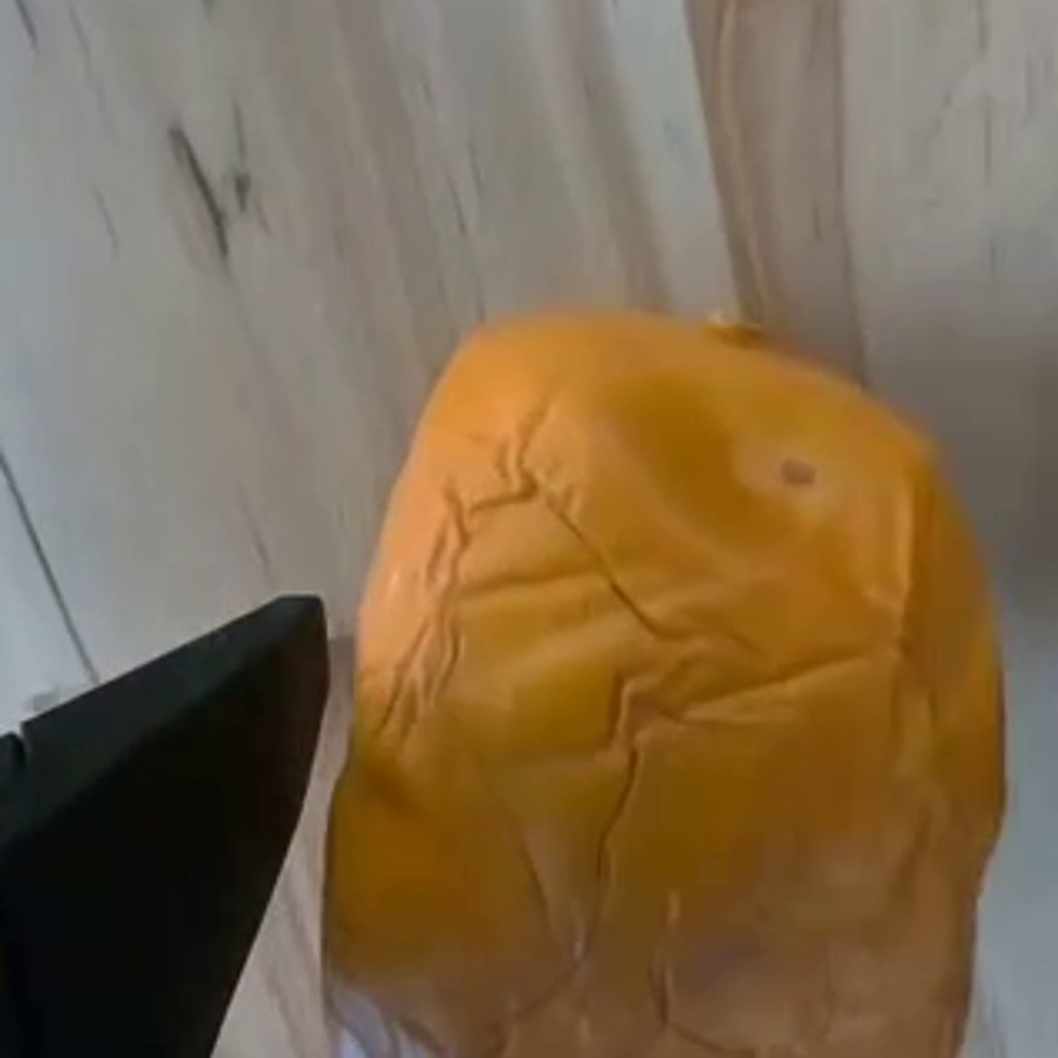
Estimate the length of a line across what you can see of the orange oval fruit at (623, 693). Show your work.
True span ≈ 4.5 cm
Edges: (360, 689), (1000, 701)
Span in pixels = √((1000 − 360)² + (701 − 689)²) = 640 px
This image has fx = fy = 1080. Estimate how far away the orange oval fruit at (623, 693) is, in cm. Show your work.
Distance from the camera = focal length × true span / span in pixels = 1080 × 4.5 / 640 = 7.6 cm
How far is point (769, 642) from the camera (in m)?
0.07
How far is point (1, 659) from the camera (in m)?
0.12
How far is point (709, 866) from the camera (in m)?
0.07
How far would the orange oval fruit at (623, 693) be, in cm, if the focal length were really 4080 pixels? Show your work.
Distance from the camera = focal length × true span / span in pixels = 4080 × 4.5 / 640 = 28.7 cm
